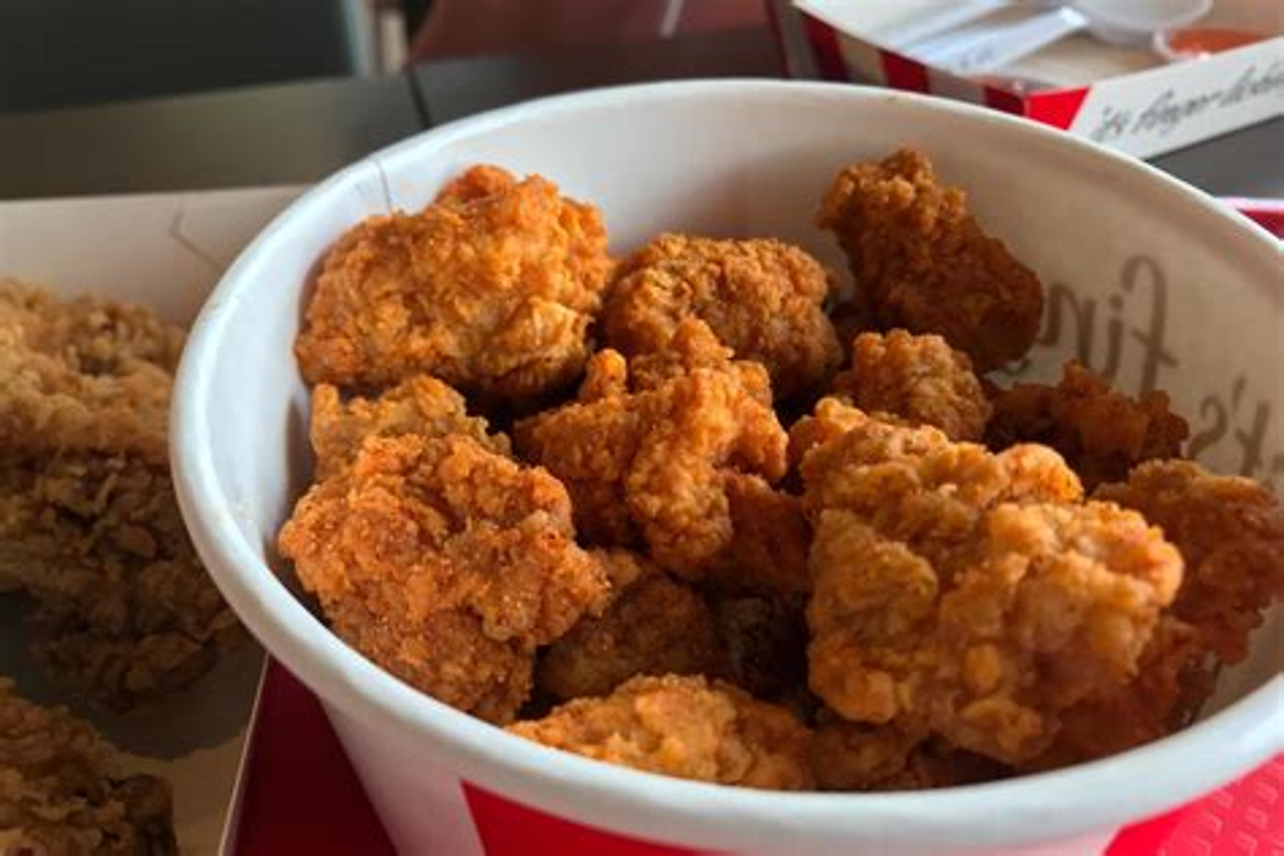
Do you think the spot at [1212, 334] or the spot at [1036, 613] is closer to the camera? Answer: That would be the spot at [1036, 613].
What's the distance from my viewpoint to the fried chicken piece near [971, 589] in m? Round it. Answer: The camera is 0.30 m from the fried chicken piece near [971, 589].
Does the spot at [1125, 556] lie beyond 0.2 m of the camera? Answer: yep
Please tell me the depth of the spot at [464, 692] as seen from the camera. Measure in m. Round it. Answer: It's 0.32 m away.
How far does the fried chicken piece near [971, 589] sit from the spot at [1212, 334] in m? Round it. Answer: I'd say 0.10 m.
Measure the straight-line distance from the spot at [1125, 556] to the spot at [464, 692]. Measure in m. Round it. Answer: Estimated: 0.10 m.
